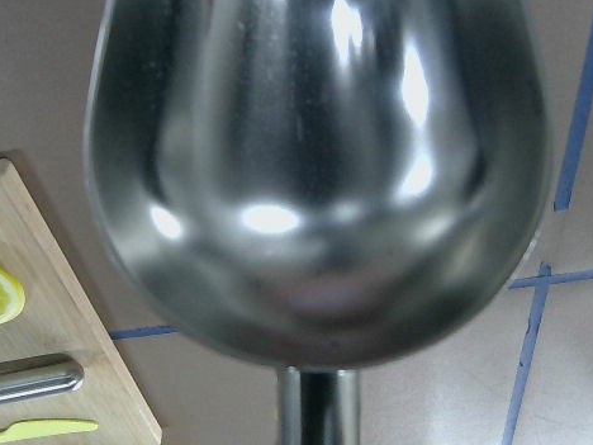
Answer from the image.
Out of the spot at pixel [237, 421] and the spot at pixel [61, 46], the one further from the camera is the spot at pixel [237, 421].
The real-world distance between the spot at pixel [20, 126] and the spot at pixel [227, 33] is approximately 0.209 metres.
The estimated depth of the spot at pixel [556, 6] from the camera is 0.307 metres.
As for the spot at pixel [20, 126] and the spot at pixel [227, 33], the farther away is the spot at pixel [20, 126].
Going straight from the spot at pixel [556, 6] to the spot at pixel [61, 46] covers 0.258 metres.
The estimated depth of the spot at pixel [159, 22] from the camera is 0.172 metres.
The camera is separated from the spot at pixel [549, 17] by 0.310 metres.
